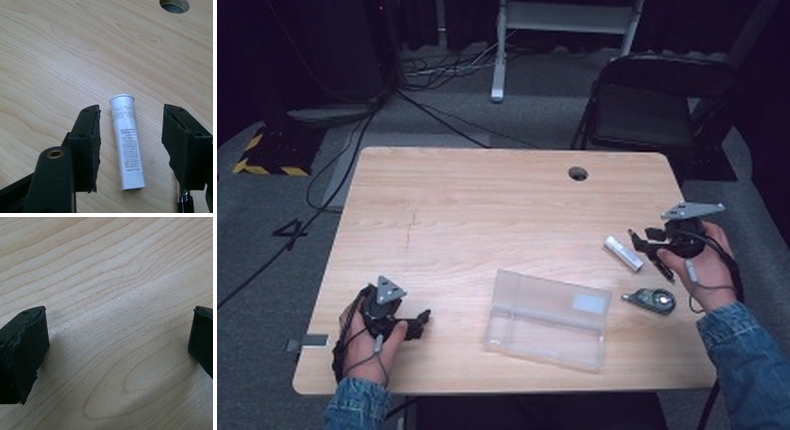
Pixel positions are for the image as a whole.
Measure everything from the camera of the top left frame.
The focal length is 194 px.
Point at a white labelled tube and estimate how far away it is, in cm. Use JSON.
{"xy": [129, 142], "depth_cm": 17.5}
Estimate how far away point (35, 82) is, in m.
0.23
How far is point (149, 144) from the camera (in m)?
0.20
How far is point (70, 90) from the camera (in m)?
0.22
